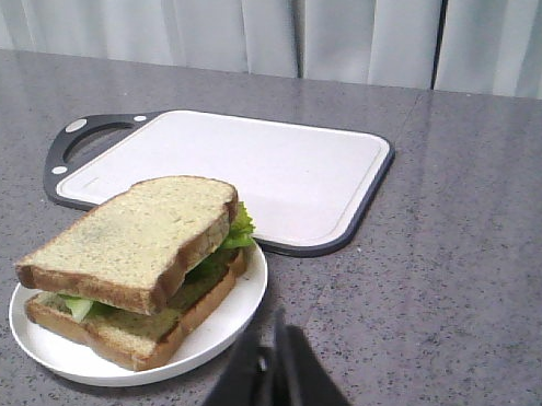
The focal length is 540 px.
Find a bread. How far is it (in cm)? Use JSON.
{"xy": [131, 266], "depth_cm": 33.6}
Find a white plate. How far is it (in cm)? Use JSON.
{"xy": [73, 361], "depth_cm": 35.6}
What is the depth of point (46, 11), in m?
0.94
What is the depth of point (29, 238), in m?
0.49
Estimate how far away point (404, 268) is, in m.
0.43
